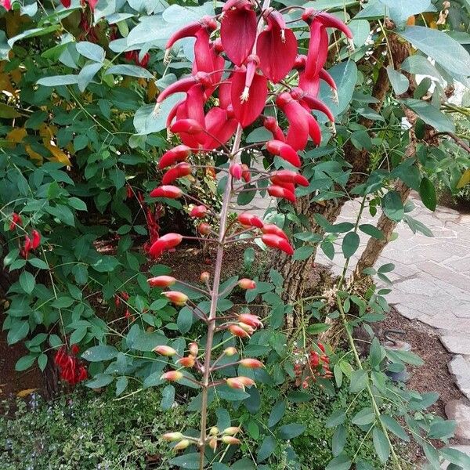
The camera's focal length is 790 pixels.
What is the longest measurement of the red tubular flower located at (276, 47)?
Around 5.0 cm
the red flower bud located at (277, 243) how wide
Around 0.9 cm
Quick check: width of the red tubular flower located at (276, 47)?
Around 2.7 cm
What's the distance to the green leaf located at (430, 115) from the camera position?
Around 68.7 cm
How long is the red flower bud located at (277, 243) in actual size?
Around 2.6 cm
